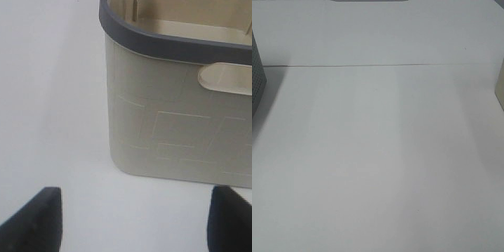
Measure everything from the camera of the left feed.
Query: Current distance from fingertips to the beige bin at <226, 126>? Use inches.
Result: 8.3 inches
